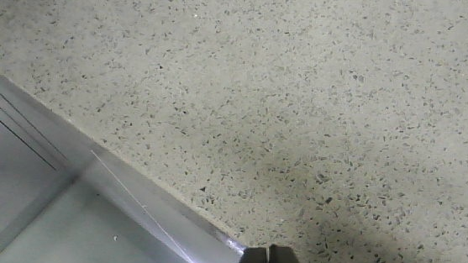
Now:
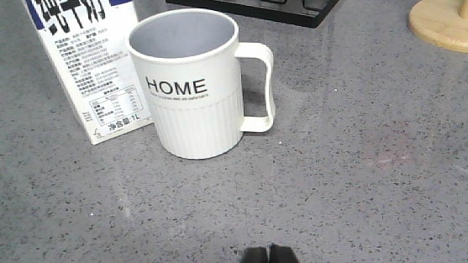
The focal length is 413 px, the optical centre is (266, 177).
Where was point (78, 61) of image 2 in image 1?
out of view
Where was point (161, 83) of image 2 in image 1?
out of view
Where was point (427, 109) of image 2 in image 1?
out of view
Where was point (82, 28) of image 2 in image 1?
out of view
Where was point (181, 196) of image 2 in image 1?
[295, 7]
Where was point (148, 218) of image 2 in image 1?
[257, 27]
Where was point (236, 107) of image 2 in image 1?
out of view
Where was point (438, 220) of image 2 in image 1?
out of view
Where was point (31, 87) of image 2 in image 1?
out of view
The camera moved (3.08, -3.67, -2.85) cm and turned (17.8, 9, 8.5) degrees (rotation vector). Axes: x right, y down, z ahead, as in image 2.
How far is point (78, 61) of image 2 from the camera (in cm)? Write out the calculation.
Same point in image 1: out of view, so can't triangulate
Depth by eye ≈ 32.8 cm
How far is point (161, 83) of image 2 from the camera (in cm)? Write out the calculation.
Same point in image 1: out of view, so can't triangulate
Depth by eye ≈ 29.9 cm
